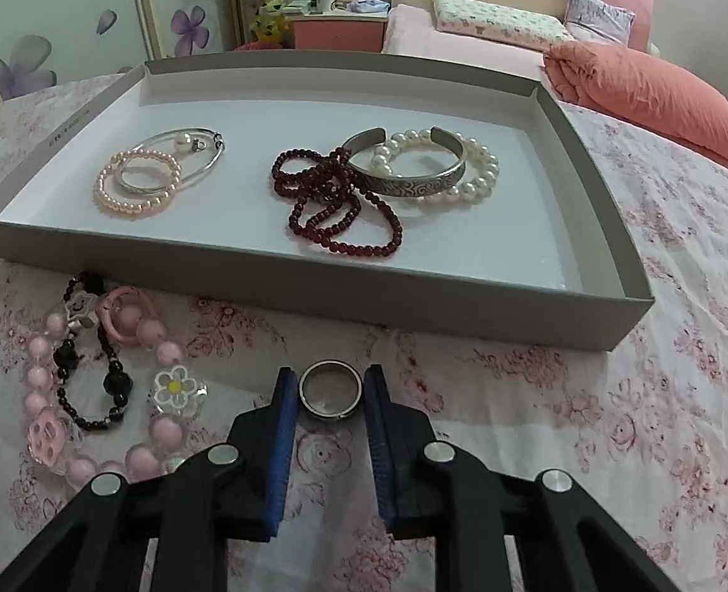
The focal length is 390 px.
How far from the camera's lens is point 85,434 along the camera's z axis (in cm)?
10.9

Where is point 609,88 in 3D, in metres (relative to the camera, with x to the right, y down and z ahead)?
(0.670, -0.537, 0.777)

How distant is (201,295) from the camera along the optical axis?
144mm

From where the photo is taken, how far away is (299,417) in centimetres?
12.2

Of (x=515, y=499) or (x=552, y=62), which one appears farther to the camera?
(x=552, y=62)

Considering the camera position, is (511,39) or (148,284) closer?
(148,284)

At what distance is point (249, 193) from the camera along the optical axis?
0.615 feet

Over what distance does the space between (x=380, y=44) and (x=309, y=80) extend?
166.0 centimetres

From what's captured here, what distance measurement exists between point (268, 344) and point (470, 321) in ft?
0.237

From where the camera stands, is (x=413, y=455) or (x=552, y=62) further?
(x=552, y=62)

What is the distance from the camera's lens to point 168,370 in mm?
119

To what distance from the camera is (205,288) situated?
139 millimetres

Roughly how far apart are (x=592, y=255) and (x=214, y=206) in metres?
0.186

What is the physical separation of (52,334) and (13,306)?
51mm

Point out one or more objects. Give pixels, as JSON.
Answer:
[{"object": "floral cloth", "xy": [679, 440]}, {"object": "white pearl bracelet", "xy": [471, 172]}, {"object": "black bead strand", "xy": [112, 380]}, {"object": "engraved silver cuff", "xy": [407, 175]}, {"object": "dark red bead strand", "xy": [338, 214]}, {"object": "peach pearl bracelet", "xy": [135, 186]}]

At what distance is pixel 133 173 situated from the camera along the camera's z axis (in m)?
0.198

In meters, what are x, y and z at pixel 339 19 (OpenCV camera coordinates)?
(-0.086, -1.279, 1.482)

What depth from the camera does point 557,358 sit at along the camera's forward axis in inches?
5.46
